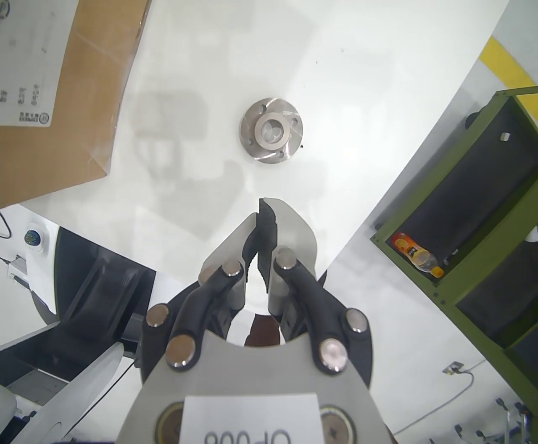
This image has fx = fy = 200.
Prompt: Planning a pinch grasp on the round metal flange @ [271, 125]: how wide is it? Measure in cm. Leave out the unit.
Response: 5.8

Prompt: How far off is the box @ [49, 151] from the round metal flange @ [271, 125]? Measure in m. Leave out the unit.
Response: 0.171

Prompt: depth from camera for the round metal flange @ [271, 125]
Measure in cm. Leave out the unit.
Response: 18.4

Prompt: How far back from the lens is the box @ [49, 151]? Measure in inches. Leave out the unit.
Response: 5.3

